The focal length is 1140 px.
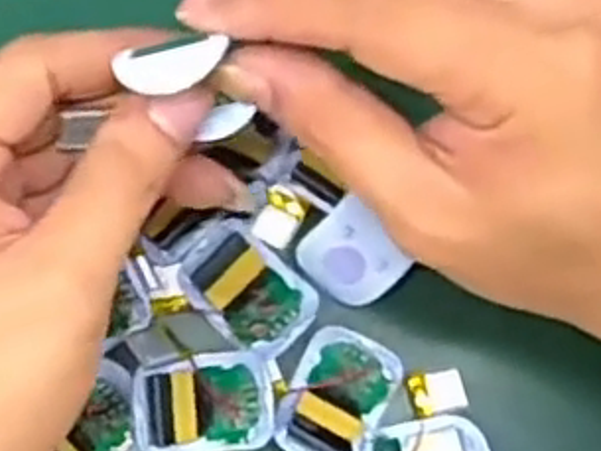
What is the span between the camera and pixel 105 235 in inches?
10.74

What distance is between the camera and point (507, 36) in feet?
0.818

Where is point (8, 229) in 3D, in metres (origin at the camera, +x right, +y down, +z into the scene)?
(-0.069, 0.001, 0.269)

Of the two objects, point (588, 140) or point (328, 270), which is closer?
point (588, 140)

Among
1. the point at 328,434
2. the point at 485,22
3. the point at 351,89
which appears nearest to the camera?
the point at 485,22

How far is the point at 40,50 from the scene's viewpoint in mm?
281

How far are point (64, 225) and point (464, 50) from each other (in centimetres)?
10.1

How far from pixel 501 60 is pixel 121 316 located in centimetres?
16.1

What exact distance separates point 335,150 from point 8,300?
3.39 inches

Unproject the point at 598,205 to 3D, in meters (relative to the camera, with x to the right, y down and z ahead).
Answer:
(0.069, -0.005, 0.269)

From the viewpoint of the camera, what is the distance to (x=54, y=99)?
0.936 ft

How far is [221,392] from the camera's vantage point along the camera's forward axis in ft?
1.176

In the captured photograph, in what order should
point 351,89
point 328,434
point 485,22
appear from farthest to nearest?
point 328,434 > point 351,89 > point 485,22

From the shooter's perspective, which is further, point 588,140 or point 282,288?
point 282,288

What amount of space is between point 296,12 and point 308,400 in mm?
145

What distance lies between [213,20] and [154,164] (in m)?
0.040

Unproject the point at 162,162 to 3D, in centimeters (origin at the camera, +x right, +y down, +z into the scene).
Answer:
(-3.5, -1.6, 28.5)

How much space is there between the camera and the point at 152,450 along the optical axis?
34.8 centimetres

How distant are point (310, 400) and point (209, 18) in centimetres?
14.0

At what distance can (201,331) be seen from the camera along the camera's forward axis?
369 mm

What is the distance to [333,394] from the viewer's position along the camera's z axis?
14.31 inches

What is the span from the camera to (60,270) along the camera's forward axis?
26.4 cm
